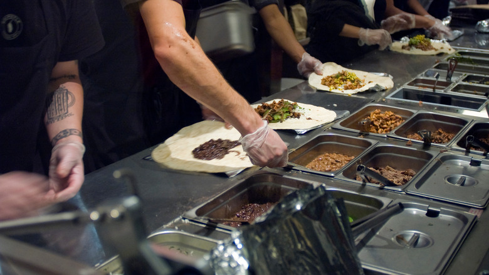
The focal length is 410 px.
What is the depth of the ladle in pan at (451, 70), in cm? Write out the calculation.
Edges: (453, 57), (450, 81)
Actual span ≈ 17.7 cm
Apparent span = √((453 - 450)² + (81 - 57)²) = 24 px
Distance from the camera = focal length × actual span / apparent span = 410 × 17.7 / 24 = 302.4 cm
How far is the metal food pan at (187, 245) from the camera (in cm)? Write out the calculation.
Edges: (150, 235), (211, 250)
Actual span ≈ 19.8 cm
Apparent span = √((211 - 150)² + (250 - 235)²) = 63 px
Distance from the camera = focal length × actual span / apparent span = 410 × 19.8 / 63 = 128.9 cm
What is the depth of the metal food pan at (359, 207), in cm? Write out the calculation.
Edges: (327, 189), (392, 201)
Actual span ≈ 24.4 cm
Apparent span = √((392 - 327)² + (201 - 189)²) = 66 px
Distance from the camera = focal length × actual span / apparent span = 410 × 24.4 / 66 = 151.6 cm
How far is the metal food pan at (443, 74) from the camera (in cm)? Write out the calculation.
Edges: (422, 72), (461, 77)
Actual span ≈ 31.4 cm
Apparent span = √((461 - 422)² + (77 - 72)²) = 39 px
Distance from the camera = focal length × actual span / apparent span = 410 × 31.4 / 39 = 330.1 cm
